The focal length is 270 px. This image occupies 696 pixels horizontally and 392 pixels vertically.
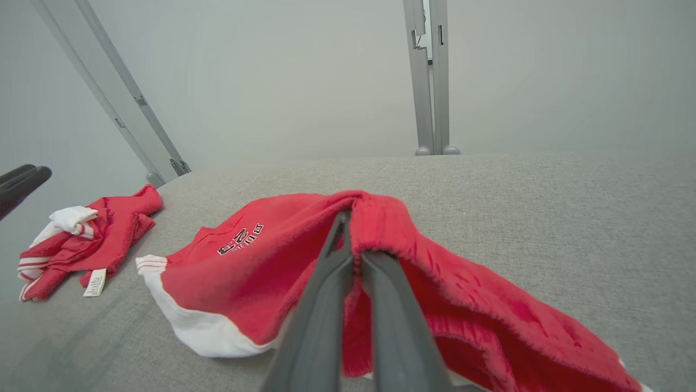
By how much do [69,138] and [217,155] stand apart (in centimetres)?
43.2

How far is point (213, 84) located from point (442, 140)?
2.278 ft

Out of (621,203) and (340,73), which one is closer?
(621,203)

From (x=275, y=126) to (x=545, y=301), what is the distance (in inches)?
30.94

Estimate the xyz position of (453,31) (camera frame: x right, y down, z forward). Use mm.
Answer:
(205, -317, 517)

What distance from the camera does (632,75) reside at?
1.476 feet

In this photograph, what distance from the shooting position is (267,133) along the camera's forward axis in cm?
84.8

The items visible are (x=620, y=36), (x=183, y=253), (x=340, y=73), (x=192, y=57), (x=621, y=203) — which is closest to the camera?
(x=621, y=203)

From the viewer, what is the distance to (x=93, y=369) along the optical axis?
0.221 meters

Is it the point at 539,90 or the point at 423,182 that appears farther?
the point at 539,90

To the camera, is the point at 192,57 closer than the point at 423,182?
No

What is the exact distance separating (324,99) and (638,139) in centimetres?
67.0

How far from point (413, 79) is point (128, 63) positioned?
0.977m

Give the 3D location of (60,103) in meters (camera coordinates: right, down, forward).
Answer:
(-0.880, -0.277, 0.778)

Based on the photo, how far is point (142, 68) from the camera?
2.924ft

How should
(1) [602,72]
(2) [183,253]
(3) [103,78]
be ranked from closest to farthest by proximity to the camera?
(2) [183,253]
(1) [602,72]
(3) [103,78]

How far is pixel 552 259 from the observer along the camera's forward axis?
19.8cm

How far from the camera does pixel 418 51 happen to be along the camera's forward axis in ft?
1.840

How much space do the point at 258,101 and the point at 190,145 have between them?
0.431 meters

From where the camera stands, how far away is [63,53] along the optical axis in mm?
779

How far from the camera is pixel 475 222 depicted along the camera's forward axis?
0.808 feet

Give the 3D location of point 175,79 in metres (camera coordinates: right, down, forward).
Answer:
(-0.564, -0.376, 0.862)

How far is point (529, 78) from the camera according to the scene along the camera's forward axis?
51.4cm
